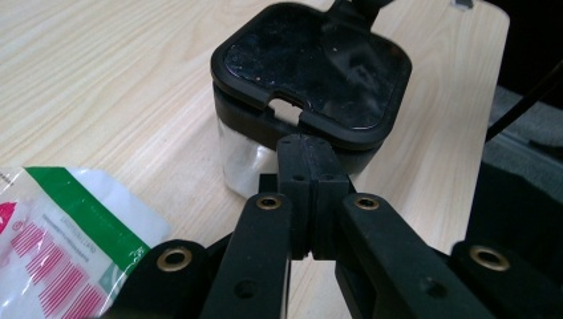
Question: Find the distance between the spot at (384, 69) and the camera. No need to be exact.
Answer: 13 cm

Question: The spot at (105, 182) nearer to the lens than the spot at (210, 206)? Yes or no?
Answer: yes

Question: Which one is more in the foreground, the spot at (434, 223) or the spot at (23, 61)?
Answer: the spot at (434, 223)

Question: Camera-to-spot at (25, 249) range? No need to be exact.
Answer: 11 cm

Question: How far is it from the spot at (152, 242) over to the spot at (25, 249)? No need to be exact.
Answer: 5 cm

